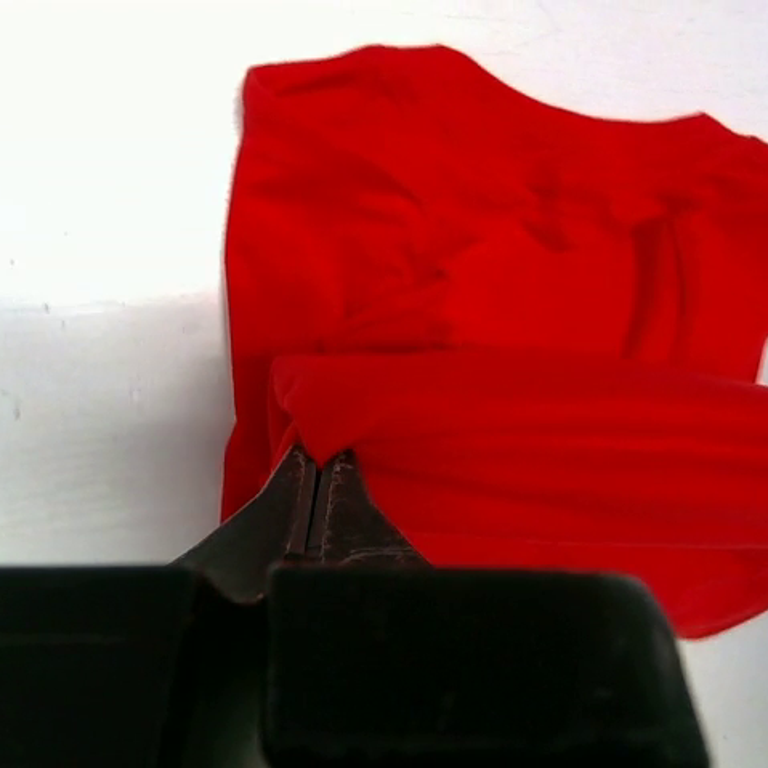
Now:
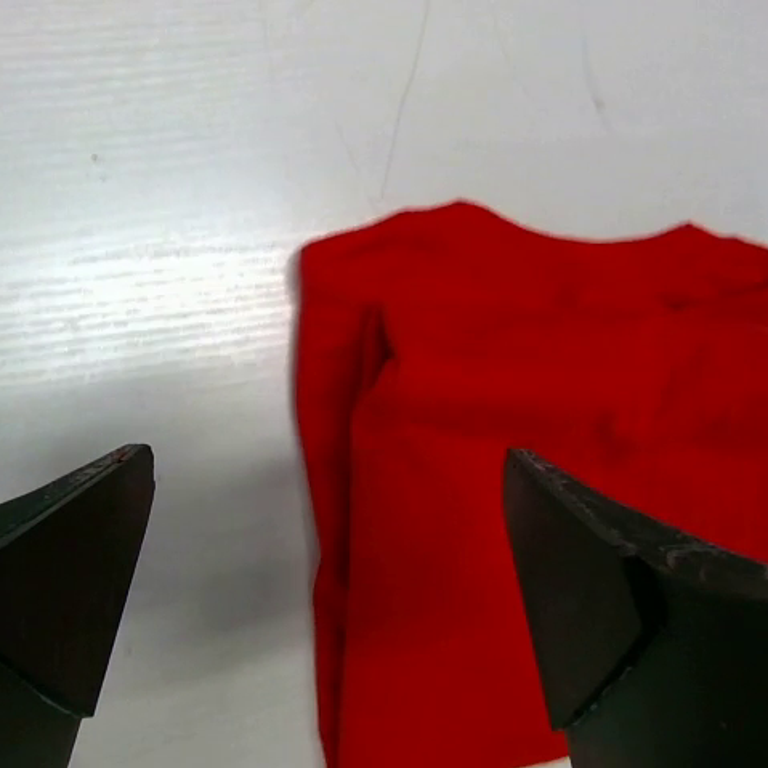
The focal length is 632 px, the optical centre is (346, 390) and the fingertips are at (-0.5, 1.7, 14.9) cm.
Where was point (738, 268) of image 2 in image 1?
[752, 171]
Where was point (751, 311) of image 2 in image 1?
[755, 217]
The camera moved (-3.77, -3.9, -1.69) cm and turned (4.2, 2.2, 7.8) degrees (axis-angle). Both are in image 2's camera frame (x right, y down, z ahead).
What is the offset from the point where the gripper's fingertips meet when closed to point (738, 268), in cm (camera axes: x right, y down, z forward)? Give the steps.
Match in image 1: (752, 171)
Lens distortion: small
With the camera's turn undone = (752, 171) rotated by (-4.2, -2.2, -7.8) degrees = (681, 177)
Parallax in y = 177 − 268 = -91 px
Pixels from centre = 177 − 390 = -213 px
Depth = (focal length × move down − pixels from centre × move ahead) ÷ parallax = (632 × (-3.9) − (-213) × (-1.69)) ÷ (-91) = (-2464.8 − 359.97) ÷ (-91) = -2824.77 ÷ (-91) = 31.0 cm
Right of the camera ≈ 19.5 cm
Down from the camera ≈ -6.1 cm
From the fingertips = (right, down, depth) − fingertips = (19.5, -6.1, 31.0) − (-0.5, 1.7, 14.9) = (20.0, -7.8, 16.1) cm
Between the fingers? no
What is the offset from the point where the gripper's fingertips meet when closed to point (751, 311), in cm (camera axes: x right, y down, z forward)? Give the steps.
Match in image 1: (755, 217)
Lens distortion: small
With the camera's turn undone = (755, 217) rotated by (-4.2, -2.2, -7.8) degrees = (691, 219)
Parallax in y = 219 − 311 = -92 px
Pixels from centre = 219 − 390 = -171 px
Depth = (focal length × move down − pixels from centre × move ahead) ÷ parallax = (632 × (-3.9) − (-171) × (-1.69)) ÷ (-92) = (-2464.8 − 288.99) ÷ (-92) = -2753.79 ÷ (-92) = 29.9 cm
Right of the camera ≈ 19.4 cm
Down from the camera ≈ -3.8 cm
From the fingertips = (right, down, depth) − fingertips = (19.4, -3.8, 29.9) − (-0.5, 1.7, 14.9) = (19.9, -5.5, 15.0) cm
Between the fingers? no
